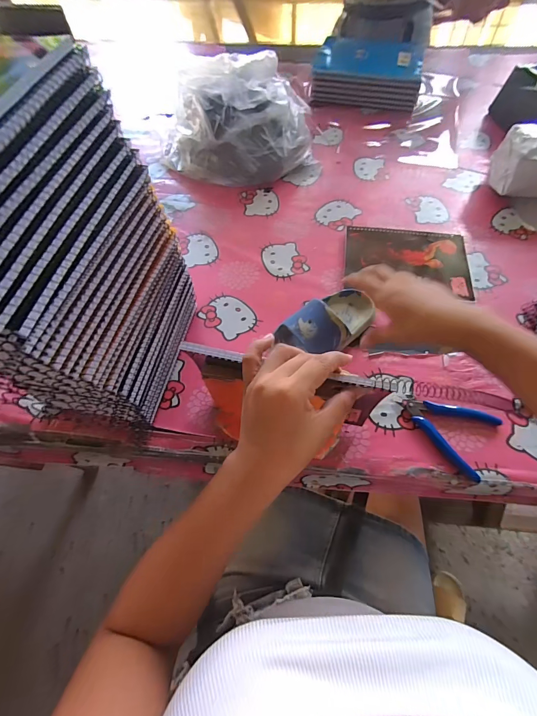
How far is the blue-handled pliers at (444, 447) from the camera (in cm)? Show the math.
Edges: (403, 398), (479, 483)
Real size across the view ≈ 14.3 cm
Apparent size = √((479 − 403)² + (483 − 398)²) = 114 px
Focal length ≈ 330 px
Depth = focal length × real size / apparent size = 330 × 14.3 / 114 = 41.4 cm
